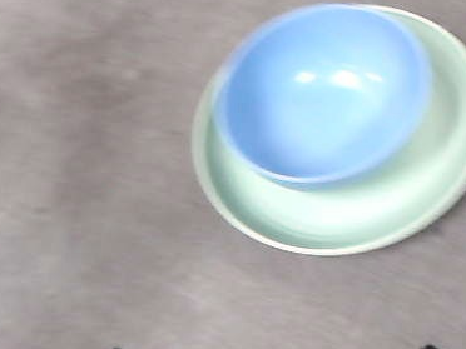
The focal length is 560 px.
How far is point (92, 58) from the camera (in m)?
0.500
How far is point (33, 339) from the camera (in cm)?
40.5
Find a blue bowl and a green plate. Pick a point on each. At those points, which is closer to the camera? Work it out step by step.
Blue bowl: at (325, 91), depth ≈ 43.4 cm
Green plate: at (368, 213), depth ≈ 38.4 cm
Comparison: 38.4 < 43.4
Answer: green plate
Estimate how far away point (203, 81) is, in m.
0.464
